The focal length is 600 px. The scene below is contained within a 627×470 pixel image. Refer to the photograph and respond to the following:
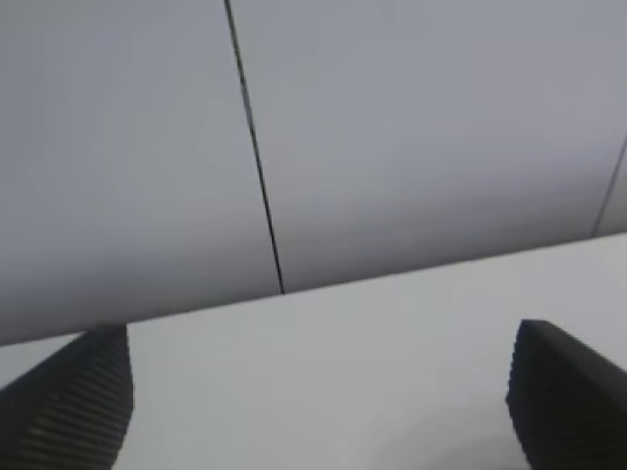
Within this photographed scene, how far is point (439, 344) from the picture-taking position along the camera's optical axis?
22.08 inches

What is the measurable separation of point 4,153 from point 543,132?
1.761ft

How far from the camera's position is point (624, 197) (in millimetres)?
763

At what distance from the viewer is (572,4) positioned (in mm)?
533

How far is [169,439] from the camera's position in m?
0.522

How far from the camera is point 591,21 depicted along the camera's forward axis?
550 mm

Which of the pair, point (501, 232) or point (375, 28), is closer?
point (375, 28)

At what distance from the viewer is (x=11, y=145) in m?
0.545

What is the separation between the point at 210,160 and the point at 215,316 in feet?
0.513

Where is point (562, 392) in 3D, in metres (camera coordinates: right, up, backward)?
(0.041, -0.026, -0.101)

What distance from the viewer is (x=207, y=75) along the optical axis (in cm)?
52.4

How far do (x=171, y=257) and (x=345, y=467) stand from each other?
0.321 m

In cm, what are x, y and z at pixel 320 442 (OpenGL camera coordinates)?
(0.6, -17.2, -50.5)

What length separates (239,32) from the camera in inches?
19.53

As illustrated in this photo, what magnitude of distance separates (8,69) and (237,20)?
0.611 ft

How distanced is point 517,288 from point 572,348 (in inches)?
20.96

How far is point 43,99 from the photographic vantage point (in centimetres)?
51.6

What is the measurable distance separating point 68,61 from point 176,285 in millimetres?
311

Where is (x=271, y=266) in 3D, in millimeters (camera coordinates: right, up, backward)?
(-52, -38, -736)

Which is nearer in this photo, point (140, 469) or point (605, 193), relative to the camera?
point (140, 469)
